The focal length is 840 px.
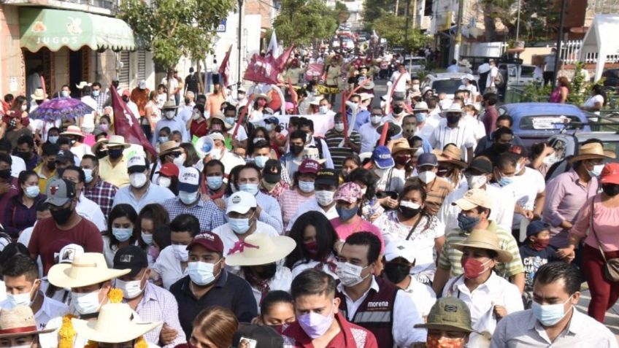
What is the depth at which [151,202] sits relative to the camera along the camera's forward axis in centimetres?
782

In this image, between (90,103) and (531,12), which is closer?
(90,103)

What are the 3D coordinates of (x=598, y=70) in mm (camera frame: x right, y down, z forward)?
(9143, -3283, 26453)

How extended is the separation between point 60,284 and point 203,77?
90.4 feet

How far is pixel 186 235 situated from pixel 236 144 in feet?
16.7

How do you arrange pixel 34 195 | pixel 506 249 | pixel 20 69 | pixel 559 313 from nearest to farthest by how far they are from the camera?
pixel 559 313 → pixel 506 249 → pixel 34 195 → pixel 20 69

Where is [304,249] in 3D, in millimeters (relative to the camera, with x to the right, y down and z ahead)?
(-33, 528, 5863)

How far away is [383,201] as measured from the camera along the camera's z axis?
820 centimetres

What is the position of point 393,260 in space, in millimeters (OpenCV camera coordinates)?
(537, 553, 5367)

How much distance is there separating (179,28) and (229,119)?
13.3 m

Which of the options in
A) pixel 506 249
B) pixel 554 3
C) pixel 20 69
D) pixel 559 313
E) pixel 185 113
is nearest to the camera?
pixel 559 313

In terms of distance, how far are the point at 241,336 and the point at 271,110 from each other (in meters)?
12.3

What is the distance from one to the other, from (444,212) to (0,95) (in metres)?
14.8

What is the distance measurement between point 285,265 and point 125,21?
21432mm

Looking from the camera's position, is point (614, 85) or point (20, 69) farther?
point (614, 85)

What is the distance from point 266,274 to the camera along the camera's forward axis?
18.6 feet

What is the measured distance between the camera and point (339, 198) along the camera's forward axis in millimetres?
6520

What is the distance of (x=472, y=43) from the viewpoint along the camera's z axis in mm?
51250

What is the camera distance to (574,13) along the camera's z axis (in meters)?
41.3

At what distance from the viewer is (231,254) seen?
19.1 ft

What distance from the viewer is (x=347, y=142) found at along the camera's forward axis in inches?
473

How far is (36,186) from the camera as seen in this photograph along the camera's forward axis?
25.8 feet
